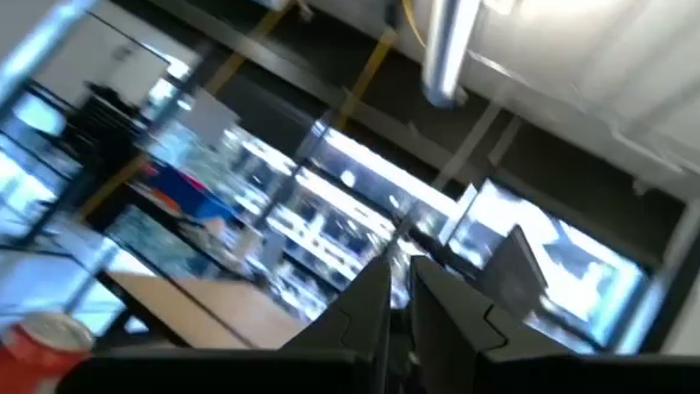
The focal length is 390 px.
Q: Find the depth of the point at [182, 327]. (in cm) Digits only.
A: 39
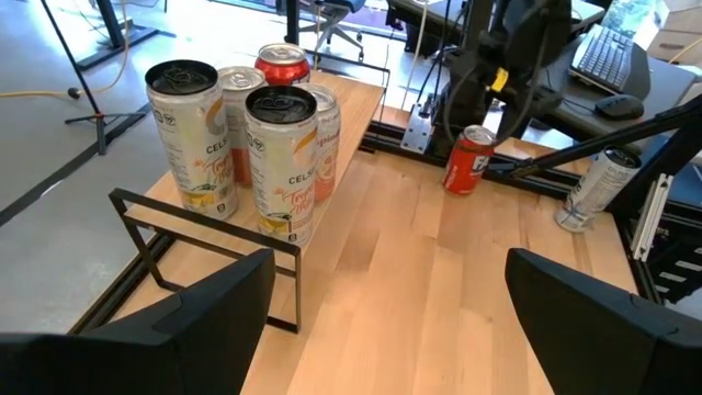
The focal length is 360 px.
Q: Find the depth of the point at [358, 123]. (in cm) Digits only.
A: 54
